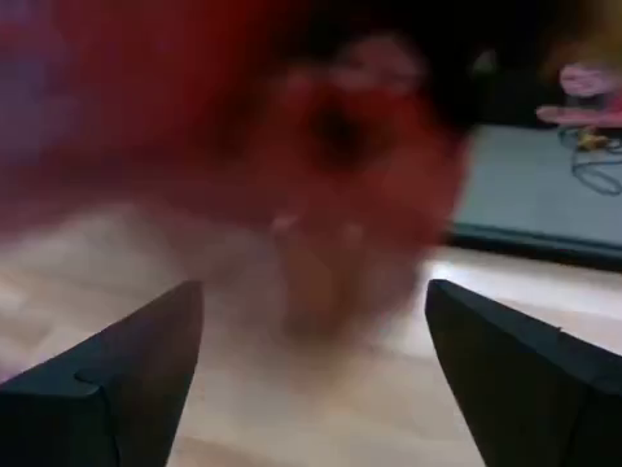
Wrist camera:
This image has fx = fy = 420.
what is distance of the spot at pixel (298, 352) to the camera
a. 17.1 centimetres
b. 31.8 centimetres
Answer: b.
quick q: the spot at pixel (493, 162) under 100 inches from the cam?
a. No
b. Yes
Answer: b.
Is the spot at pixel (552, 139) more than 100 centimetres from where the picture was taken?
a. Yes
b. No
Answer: a.
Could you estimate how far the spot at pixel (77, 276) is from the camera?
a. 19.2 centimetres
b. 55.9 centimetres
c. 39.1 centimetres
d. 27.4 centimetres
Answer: c.
